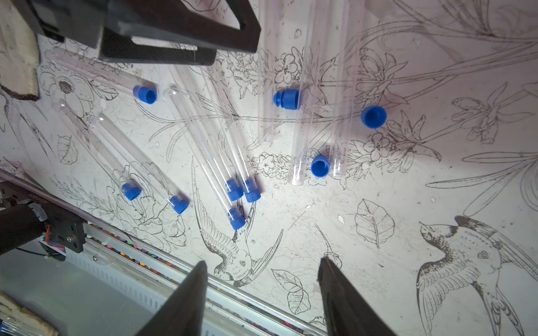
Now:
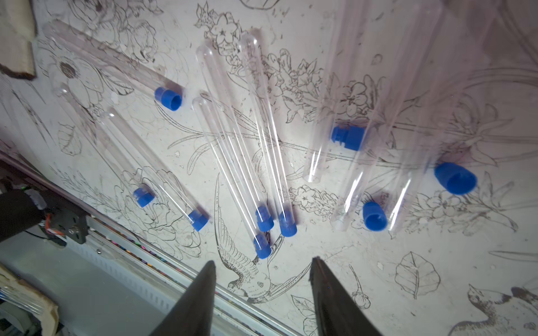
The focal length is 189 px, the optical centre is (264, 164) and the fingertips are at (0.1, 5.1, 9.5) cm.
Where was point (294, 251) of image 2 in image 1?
[266, 220]
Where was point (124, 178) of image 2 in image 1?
[114, 177]
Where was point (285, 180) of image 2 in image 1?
[246, 150]
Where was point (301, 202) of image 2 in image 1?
[263, 169]
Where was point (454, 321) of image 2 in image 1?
[418, 265]
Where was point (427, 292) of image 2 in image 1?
[387, 238]
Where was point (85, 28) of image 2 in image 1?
[78, 50]
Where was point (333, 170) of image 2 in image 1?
[283, 133]
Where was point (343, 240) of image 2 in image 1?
[305, 200]
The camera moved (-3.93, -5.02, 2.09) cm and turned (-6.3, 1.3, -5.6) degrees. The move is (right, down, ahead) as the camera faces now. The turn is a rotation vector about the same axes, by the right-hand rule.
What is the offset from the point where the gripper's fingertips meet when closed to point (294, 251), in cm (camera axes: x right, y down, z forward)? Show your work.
Match in image 1: (266, 220)
Lens distortion: small
With the camera's turn undone = (266, 220) rotated by (6.3, -1.3, 5.6) degrees = (257, 198)
Shift in y = 198 - 251 = -53 px
Pixels from centre = 198 - 164 = 34 px
Depth = (focal length * move down - pixels from centre * move ahead) / shift = (189 * (-5.02) - 34 * 2.09) / (-53) = (-948.78 - 71.06) / (-53) = -1019.84 / (-53) = 19.2 cm
Right of the camera: about 3.1 cm
Down from the camera: about 8.2 cm
From the fingertips = (right, down, depth) - fingertips = (3.1, 8.2, 19.2) - (0.1, 5.1, 9.5) = (3.0, 3.1, 9.7) cm
If I closed now, would that point be between the fingertips? no
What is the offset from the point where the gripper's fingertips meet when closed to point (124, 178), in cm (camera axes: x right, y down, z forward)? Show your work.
Match in image 1: (114, 177)
Lens distortion: small
With the camera's turn undone = (114, 177) rotated by (6.3, -1.3, 5.6) degrees = (107, 141)
Shift in y = 141 - 178 = -37 px
Pixels from centre = 141 - 164 = -23 px
Depth = (focal length * move down - pixels from centre * move ahead) / shift = (189 * (-5.02) - (-23) * 2.09) / (-37) = (-948.78 - (-48.07)) / (-37) = -900.71 / (-37) = 24.3 cm
Right of the camera = (x - centre x) * depth / focal length = (124 - 264) * 24.3 / 189 = -18.0 cm
Down from the camera = (y - centre y) * depth / focal length = (178 - 164) * 24.3 / 189 = 1.8 cm
From the fingertips = (right, down, depth) - fingertips = (-18.0, 1.8, 24.3) - (0.1, 5.1, 9.5) = (-18.1, -3.3, 14.8) cm
If I closed now, would that point be between the fingertips? no
